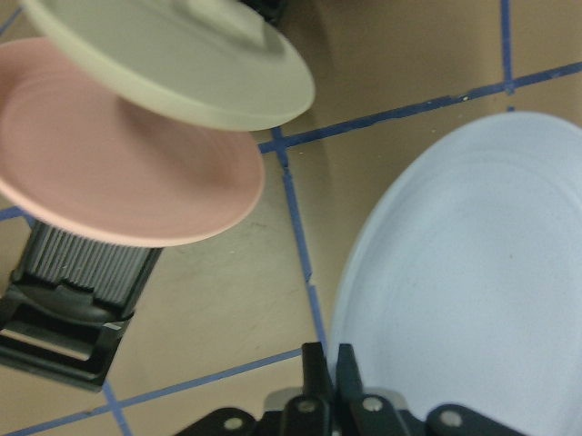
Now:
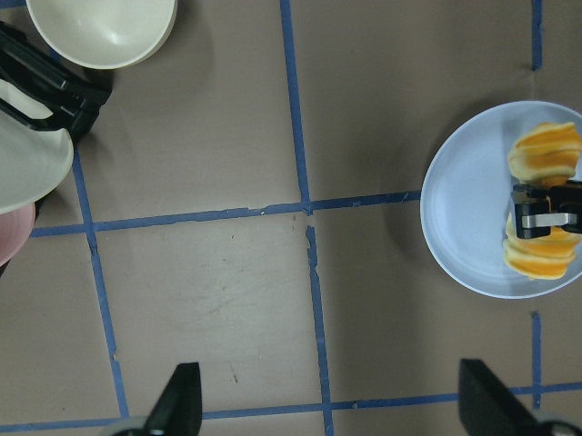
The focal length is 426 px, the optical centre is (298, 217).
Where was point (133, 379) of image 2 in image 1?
[331, 299]
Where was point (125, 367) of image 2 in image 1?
[323, 289]
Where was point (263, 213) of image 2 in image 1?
[465, 98]
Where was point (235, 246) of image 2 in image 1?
[437, 140]
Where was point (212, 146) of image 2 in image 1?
[415, 28]
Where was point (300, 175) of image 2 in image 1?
[504, 51]
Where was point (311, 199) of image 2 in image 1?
[513, 77]
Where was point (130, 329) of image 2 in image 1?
[327, 248]
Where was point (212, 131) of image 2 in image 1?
[415, 9]
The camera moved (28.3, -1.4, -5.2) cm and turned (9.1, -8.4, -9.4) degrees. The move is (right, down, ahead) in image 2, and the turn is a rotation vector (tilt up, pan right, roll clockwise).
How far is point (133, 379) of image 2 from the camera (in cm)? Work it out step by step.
Match in image 1: (331, 299)
Lens distortion: small
Corrected for the turn = (331, 299) rotated by (-9.1, 8.4, 9.4) degrees = (377, 384)
Shift in x = 377 - 133 = 244 px
Pixels from centre = 377 - 298 = 79 px
Depth = (focal length × move right - pixels from centre × move ahead) / shift = (426 × 28.3 - 79 × (-5.2)) / 244 = (12055.8 - (-410.8)) / 244 = 12466.6 / 244 = 51.1 cm
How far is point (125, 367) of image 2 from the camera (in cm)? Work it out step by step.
Match in image 1: (323, 289)
Lens distortion: small
Corrected for the turn = (323, 289) rotated by (-9.1, 8.4, 9.4) degrees = (370, 372)
Shift in x = 370 - 125 = 245 px
Pixels from centre = 370 - 298 = 72 px
Depth = (focal length × move right - pixels from centre × move ahead) / shift = (426 × 28.3 - 72 × (-5.2)) / 245 = (12055.8 - (-374.4)) / 245 = 12430.2 / 245 = 50.7 cm
